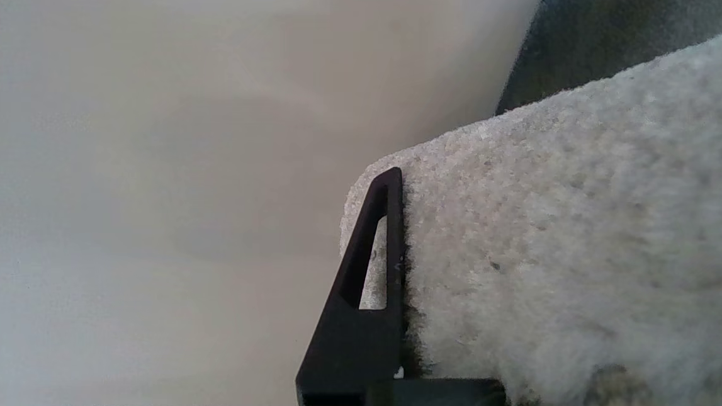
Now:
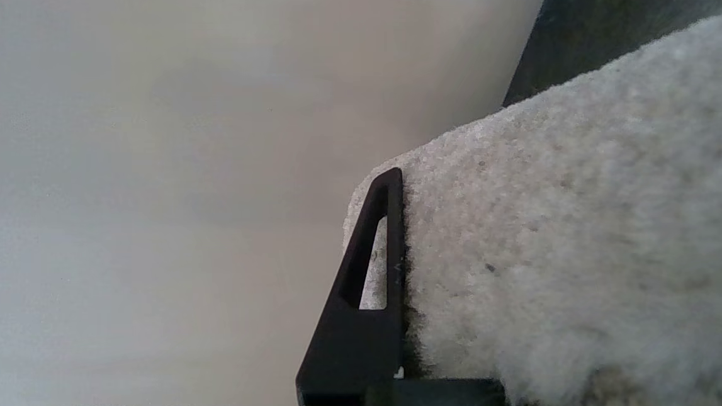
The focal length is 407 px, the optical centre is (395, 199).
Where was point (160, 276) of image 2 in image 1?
[148, 305]
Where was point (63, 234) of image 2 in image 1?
[53, 267]
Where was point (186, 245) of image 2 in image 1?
[174, 276]
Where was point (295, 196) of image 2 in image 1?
[283, 230]
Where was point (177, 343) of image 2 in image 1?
[164, 368]
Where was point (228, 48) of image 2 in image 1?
[218, 98]
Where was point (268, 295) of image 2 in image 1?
[256, 322]
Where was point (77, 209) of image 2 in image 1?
[68, 244]
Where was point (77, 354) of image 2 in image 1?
[63, 380]
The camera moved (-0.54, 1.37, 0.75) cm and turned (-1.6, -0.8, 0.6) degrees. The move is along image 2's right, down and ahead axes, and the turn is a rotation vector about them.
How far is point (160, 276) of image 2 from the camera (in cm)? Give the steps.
Match in image 1: (148, 305)
Lens distortion: small
With the camera's turn undone = (148, 305) rotated by (1.6, 0.8, -0.6) degrees = (158, 295)
Shift in y = 295 - 276 = 19 px
Pixels from centre = 295 - 199 = 96 px
Depth = (focal length * move down - pixels from centre * move ahead) / shift = (407 * 1.37 - 96 * 0.75) / 19 = (557.59 - 72) / 19 = 485.59 / 19 = 25.6 cm
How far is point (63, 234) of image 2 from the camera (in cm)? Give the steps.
Match in image 1: (53, 267)
Lens distortion: small
With the camera's turn undone = (53, 267) rotated by (1.6, 0.8, -0.6) degrees = (65, 258)
Shift in y = 258 - 234 = 24 px
Pixels from centre = 258 - 199 = 59 px
Depth = (focal length * move down - pixels from centre * move ahead) / shift = (407 * 1.37 - 59 * 0.75) / 24 = (557.59 - 44.25) / 24 = 513.34 / 24 = 21.4 cm
